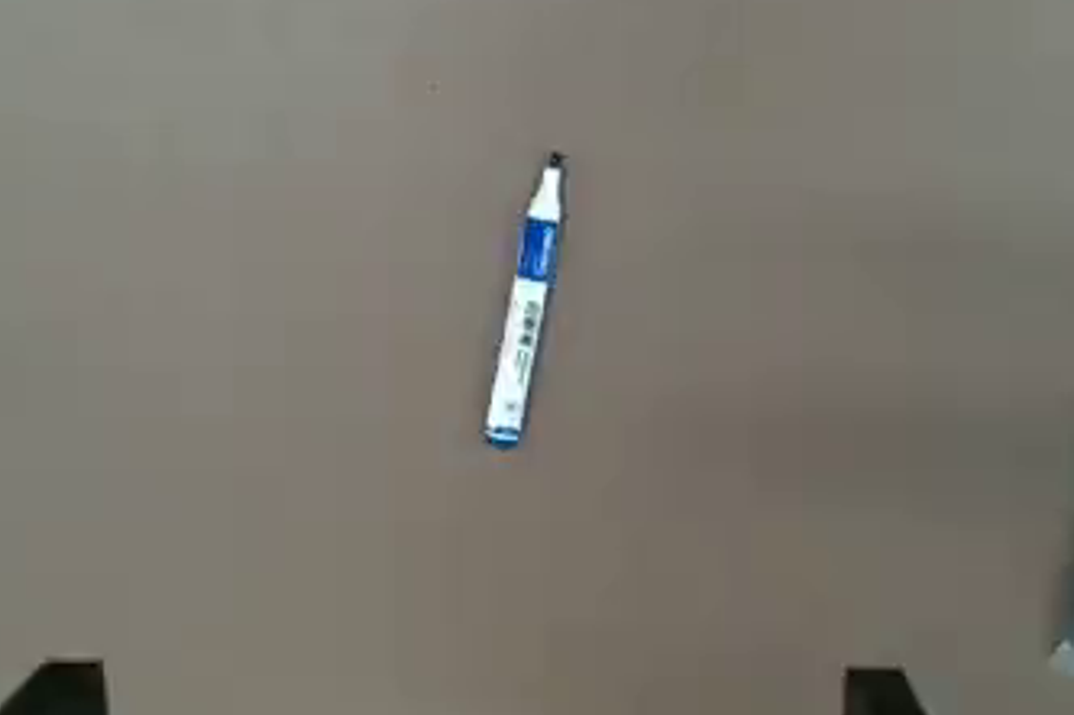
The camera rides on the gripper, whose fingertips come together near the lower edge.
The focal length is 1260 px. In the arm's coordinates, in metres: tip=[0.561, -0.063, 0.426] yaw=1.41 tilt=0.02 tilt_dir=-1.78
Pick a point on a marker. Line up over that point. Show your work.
Marker: at (548, 211)
Spot straight below the gripper: (563, 273)
Gap right in the picture ≈ -0.007 m
Gap up in the picture ≈ 0.029 m
Picture right, in the arm's axes = (cos(yaw), sin(yaw)) = (cos(1.41), sin(1.41)) = (0.160, 0.987)
Picture up, in the arm's axes = (-sin(yaw), cos(yaw)) = (-0.987, 0.160)
Move = gap right * picture right + gap up * picture up = -0.007 * (0.160, 0.987) + 0.029 * (-0.987, 0.160) = (-0.030, -0.002) m
Goal = tip + move = (0.561, -0.063) + (-0.030, -0.002) = (0.531, -0.065) m
Length of the move = sqrt((-0.030)^2 + (-0.002)^2) = 0.030 m
Lined up before moving (within 0.02 m)? 0.030 >= 0.02, so no
